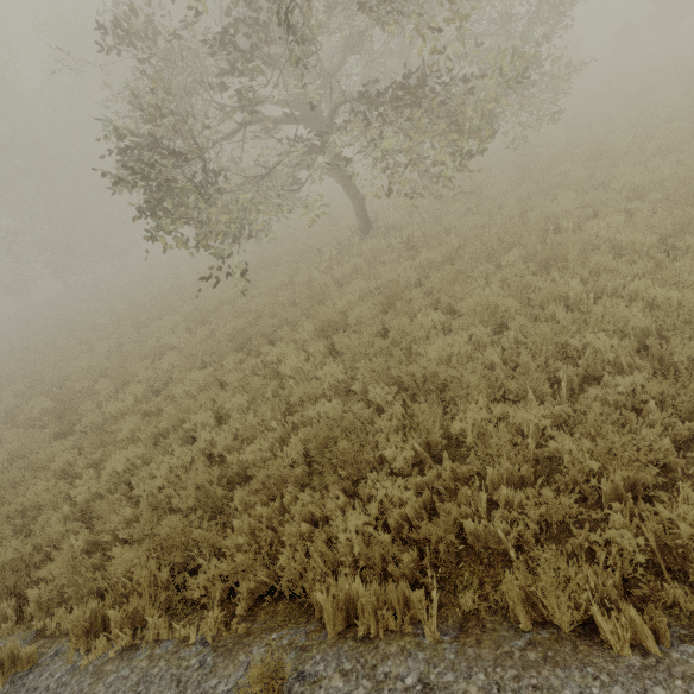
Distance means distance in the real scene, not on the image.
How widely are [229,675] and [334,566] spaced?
1216 mm

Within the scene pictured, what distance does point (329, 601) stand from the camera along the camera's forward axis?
10.9 ft

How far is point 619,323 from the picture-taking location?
473 centimetres

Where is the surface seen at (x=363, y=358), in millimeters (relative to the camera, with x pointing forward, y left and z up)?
(6805, -292, -209)

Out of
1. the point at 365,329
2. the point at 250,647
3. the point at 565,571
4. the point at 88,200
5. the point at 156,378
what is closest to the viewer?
the point at 565,571

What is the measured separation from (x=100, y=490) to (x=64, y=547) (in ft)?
3.42

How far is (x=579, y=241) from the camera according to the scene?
23.2ft

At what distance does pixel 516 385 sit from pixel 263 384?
4909 millimetres

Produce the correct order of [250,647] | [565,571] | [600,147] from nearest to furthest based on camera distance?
[565,571]
[250,647]
[600,147]

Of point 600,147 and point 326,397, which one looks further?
point 600,147

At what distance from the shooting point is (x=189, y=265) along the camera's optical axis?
21790mm

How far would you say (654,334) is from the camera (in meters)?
4.79

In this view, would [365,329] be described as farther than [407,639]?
Yes

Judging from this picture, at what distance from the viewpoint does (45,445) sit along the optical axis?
343 inches

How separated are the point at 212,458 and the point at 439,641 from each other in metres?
4.77

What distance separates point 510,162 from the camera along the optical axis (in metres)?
14.4

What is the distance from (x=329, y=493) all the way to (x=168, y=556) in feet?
6.63

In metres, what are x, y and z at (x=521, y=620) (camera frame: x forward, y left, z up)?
(2.81, -1.33, -2.09)

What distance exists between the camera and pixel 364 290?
9.01m

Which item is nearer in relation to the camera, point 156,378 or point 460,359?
point 460,359

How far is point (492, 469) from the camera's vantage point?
3895 millimetres

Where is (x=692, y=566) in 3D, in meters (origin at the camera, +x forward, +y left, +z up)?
(2.77, -2.60, -1.65)

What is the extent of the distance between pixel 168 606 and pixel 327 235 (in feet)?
43.2
